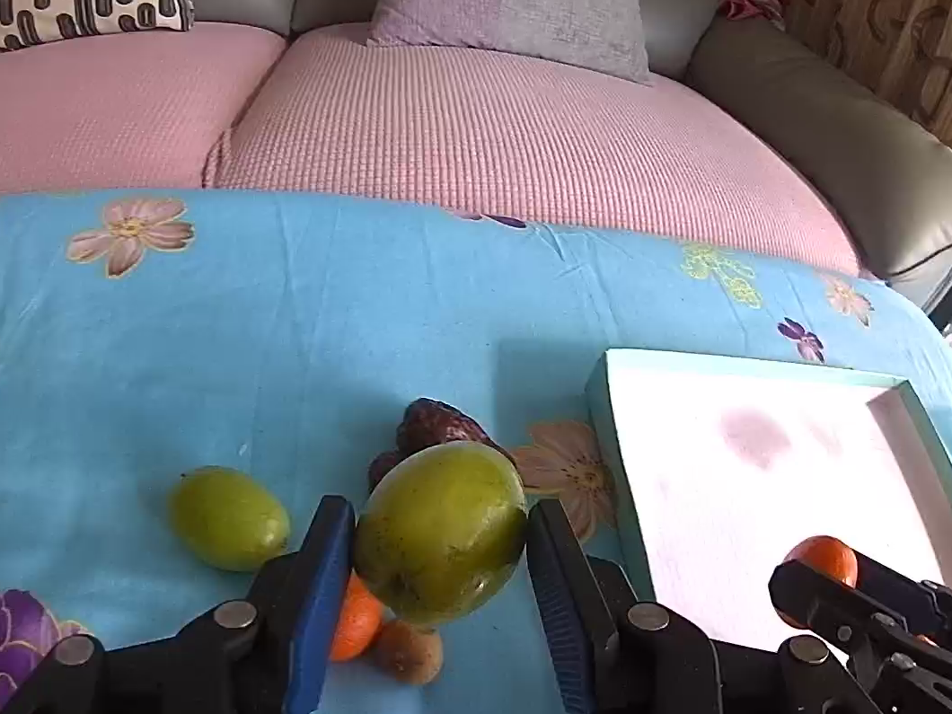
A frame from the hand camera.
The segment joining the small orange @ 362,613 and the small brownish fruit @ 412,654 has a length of 23 millimeters.
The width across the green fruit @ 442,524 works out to 43 millimeters.
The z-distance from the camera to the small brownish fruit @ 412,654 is 177 millimeters.
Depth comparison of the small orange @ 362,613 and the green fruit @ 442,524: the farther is the small orange.
